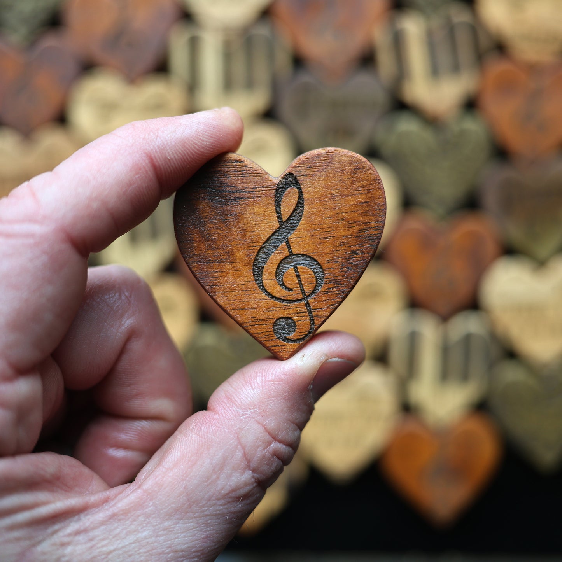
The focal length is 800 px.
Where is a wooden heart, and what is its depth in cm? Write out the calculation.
Pixel: (280, 239)
Edge pixels: (193, 271), (383, 200)
Apparent span = √((383 - 193)² + (271 - 200)²) = 203 px
True span ≈ 5.0 cm
Depth = focal length · true span / apparent span = 800 · 5.0 / 203 = 19.7 cm
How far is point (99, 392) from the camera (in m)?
0.21
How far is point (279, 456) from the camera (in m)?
0.19
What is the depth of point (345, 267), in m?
0.20
